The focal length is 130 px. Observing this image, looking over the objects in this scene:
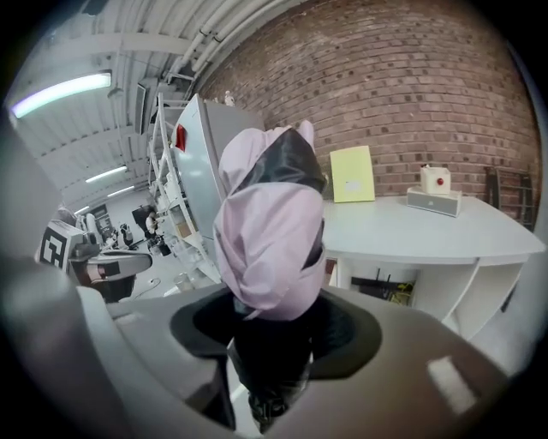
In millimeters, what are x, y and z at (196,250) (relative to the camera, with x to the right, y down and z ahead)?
(-1004, 404, 1485)

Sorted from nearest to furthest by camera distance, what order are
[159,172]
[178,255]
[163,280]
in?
[159,172]
[178,255]
[163,280]

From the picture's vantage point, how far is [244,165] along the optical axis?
7.7 cm

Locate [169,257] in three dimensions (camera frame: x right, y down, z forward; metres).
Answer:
(-2.365, 0.866, 2.384)

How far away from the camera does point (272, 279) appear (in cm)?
5.7

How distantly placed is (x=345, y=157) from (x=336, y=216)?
1.267 feet

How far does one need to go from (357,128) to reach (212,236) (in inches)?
45.29

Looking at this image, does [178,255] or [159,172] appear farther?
[178,255]

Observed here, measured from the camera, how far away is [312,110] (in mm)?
705

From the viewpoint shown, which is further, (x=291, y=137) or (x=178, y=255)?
(x=178, y=255)

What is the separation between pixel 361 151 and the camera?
0.612 m

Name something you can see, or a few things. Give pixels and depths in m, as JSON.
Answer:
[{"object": "folded umbrella", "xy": [270, 231], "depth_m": 0.064}]

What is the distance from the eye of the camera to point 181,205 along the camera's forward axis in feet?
2.950

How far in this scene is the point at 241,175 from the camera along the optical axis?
0.077 meters

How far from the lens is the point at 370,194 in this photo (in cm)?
62.2

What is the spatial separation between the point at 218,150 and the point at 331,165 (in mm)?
656

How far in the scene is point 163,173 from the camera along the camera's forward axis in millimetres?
1184

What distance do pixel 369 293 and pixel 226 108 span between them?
5.288 feet
